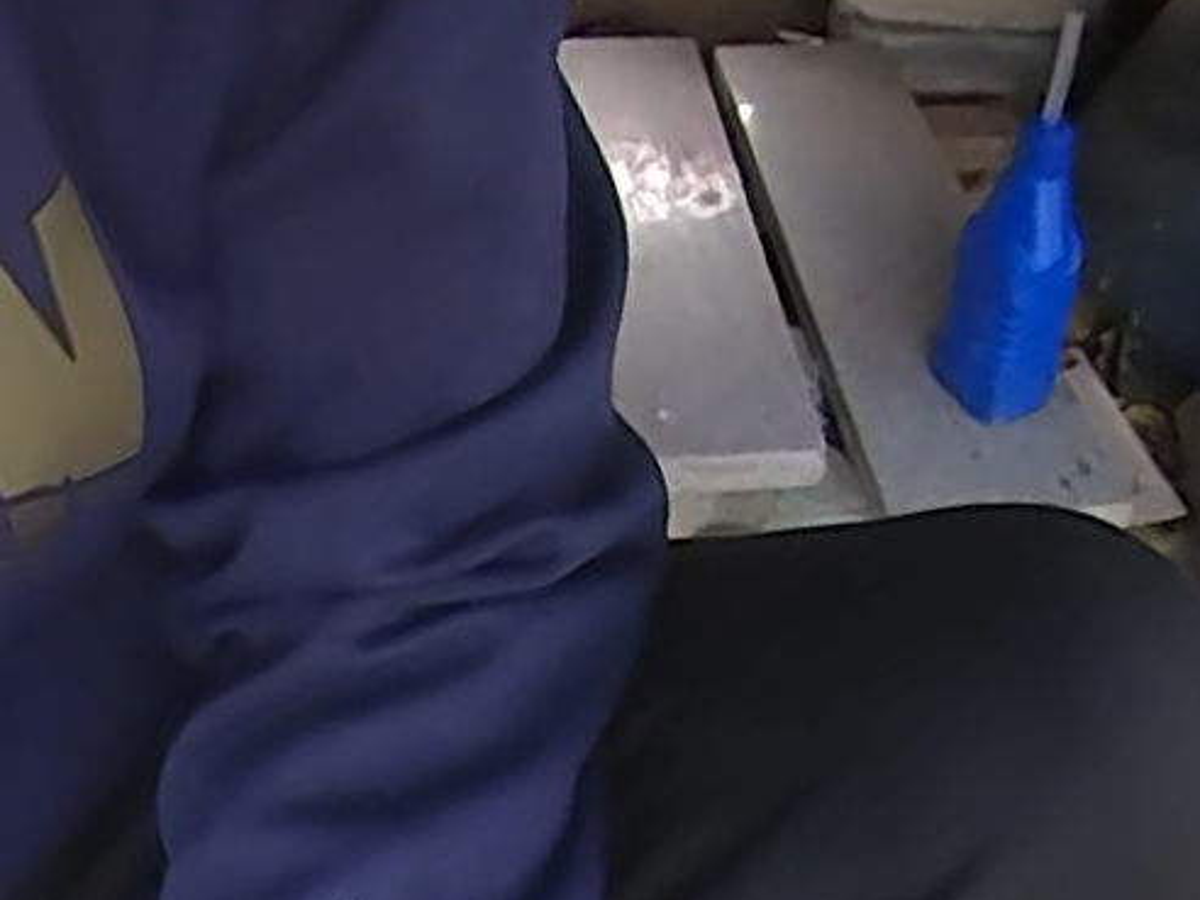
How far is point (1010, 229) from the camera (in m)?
0.76
